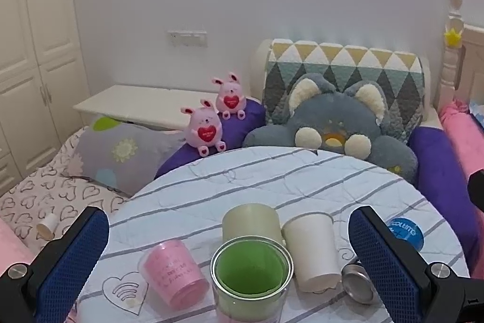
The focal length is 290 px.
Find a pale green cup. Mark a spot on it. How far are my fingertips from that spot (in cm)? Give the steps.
Where the fingertips would meet: pixel (225, 200), depth ≈ 13.1 cm
Pale green cup: pixel (251, 223), depth ≈ 33.1 cm
Forward = object depth - fingertip depth = 33.1 - 13.1 = 20.0 cm
Right of the fingertips ≈ 3.0 cm
Down from the fingertips ≈ 8.2 cm
Straight-line distance = √(forward² + right² + down²) = √(20.0² + 3.0² + 8.2²) = 21.8 cm
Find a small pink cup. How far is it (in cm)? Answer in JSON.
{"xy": [173, 274], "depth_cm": 28.9}
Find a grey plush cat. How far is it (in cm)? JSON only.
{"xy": [332, 126], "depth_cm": 96.1}
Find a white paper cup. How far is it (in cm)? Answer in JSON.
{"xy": [312, 257], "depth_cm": 30.0}
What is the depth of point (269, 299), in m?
0.190
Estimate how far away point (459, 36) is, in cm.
84.3
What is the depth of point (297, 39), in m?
1.259
